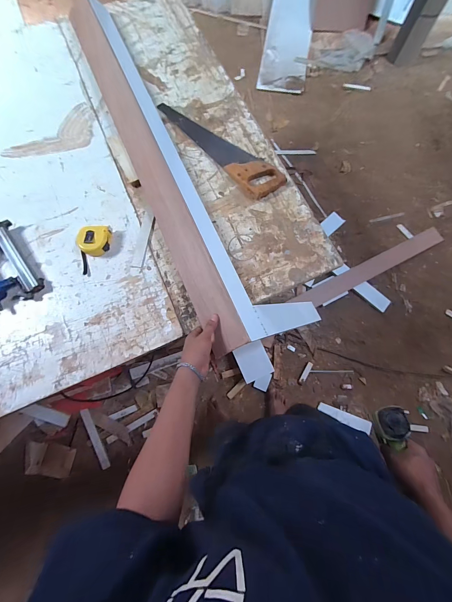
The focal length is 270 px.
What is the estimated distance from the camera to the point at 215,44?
214.2cm

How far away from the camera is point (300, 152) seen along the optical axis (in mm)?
1780

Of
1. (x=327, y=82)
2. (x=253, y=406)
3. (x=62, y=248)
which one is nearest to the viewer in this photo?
(x=62, y=248)

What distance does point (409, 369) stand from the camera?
1410mm

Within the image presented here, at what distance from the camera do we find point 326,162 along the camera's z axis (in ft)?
5.941

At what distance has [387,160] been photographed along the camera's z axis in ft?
6.083

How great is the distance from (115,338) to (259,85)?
7.280 ft

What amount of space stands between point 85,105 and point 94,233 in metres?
0.486

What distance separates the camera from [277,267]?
692 mm

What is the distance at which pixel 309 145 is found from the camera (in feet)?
5.781

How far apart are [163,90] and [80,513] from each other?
180.9 centimetres

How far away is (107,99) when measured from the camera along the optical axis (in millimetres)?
816

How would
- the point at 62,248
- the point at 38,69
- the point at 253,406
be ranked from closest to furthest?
the point at 62,248 < the point at 38,69 < the point at 253,406

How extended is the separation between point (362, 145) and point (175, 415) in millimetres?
2224

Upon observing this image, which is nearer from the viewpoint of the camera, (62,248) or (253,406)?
(62,248)

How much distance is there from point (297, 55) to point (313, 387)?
8.135 feet

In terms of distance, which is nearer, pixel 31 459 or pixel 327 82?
pixel 31 459

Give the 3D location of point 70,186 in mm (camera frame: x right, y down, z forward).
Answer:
(-441, -326, 771)

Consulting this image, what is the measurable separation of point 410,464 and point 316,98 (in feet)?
7.384

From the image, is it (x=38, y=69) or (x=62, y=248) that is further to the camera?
(x=38, y=69)

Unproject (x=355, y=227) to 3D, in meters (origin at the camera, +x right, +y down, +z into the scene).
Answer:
(0.770, -0.436, 1.597)

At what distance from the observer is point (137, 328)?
65.9 centimetres

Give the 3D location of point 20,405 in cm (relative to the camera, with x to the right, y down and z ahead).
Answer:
(-46.7, 23.8, 62.7)
